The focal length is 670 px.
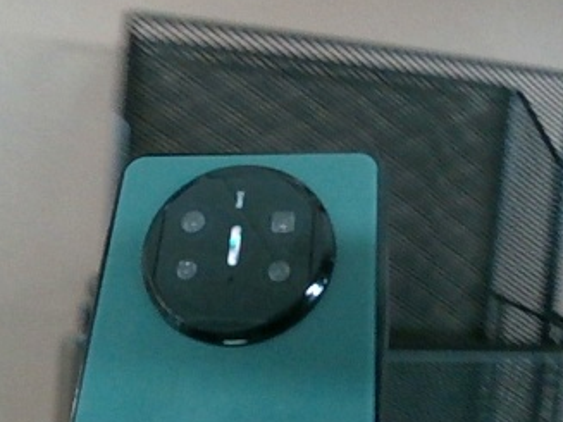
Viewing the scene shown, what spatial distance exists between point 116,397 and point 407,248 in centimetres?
30.3

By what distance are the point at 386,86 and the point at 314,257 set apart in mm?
285

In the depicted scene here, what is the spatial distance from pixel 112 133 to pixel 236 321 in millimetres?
259

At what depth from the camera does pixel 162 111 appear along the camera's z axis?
1.240 ft

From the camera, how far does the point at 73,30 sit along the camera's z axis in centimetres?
36.6

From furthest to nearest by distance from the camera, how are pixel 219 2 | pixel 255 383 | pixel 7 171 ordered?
1. pixel 219 2
2. pixel 7 171
3. pixel 255 383

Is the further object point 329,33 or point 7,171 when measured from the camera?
point 329,33

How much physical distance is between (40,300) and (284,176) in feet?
0.858

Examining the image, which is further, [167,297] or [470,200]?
[470,200]

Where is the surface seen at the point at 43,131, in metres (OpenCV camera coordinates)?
(-0.131, -0.044, 0.365)

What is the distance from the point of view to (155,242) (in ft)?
0.490

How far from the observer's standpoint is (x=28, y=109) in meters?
0.362

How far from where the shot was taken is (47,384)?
37.4 centimetres

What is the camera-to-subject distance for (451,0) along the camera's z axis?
42.1 centimetres

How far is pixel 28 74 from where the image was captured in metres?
0.361

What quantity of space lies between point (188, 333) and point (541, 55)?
37.5 cm

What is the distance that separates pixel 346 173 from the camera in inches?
6.29

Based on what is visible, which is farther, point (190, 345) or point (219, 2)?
point (219, 2)

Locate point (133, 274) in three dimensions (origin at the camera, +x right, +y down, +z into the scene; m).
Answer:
(-0.034, 0.015, 0.153)

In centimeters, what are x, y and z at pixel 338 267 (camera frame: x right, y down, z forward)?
(1.3, 1.3, 14.9)

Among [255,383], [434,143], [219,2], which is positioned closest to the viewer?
[255,383]

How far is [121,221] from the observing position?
0.161 metres

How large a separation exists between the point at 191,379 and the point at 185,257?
2.6 cm
